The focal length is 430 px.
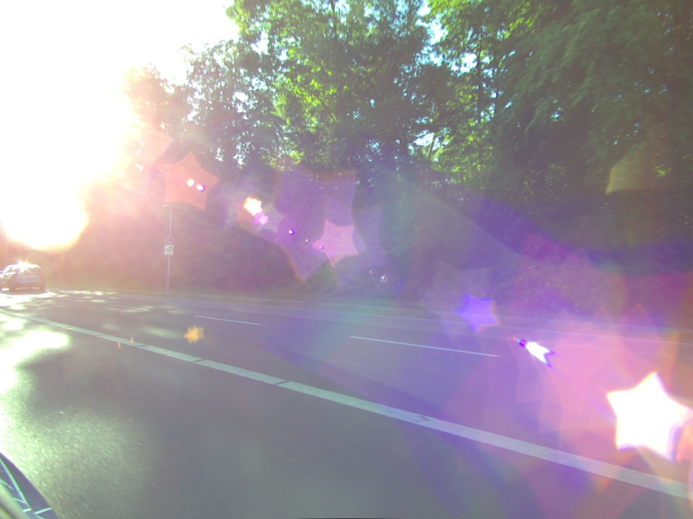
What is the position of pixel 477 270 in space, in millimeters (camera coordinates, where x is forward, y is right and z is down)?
(16850, 5146, 401)

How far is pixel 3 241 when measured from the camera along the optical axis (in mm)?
58088

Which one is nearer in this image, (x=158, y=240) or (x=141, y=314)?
(x=141, y=314)

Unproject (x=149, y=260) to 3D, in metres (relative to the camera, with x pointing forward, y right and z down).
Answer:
(33.44, -15.17, 0.04)

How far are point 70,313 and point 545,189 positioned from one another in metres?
15.9

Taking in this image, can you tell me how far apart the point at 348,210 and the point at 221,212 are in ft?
38.8

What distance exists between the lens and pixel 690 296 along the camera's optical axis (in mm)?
12319

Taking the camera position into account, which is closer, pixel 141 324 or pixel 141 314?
pixel 141 324

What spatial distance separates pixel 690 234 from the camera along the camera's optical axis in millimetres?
13089

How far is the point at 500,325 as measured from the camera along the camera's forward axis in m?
9.62

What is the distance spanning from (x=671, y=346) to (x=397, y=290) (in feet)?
37.0

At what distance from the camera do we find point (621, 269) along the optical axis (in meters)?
13.0

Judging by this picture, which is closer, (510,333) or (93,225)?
(510,333)

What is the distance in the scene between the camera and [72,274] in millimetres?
43392

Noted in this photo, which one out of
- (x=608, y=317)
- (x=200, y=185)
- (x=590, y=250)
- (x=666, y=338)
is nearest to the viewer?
(x=666, y=338)

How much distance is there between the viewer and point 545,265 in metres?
14.8

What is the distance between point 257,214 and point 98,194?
22822 millimetres

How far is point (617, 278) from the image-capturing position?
12.9 meters

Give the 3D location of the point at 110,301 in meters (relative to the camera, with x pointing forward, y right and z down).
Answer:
(18.98, -10.32, 1.77)

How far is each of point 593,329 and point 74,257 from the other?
4790cm

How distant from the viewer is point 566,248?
13.9 meters

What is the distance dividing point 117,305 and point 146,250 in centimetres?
1800

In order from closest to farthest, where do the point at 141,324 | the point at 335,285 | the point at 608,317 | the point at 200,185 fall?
the point at 141,324, the point at 608,317, the point at 335,285, the point at 200,185
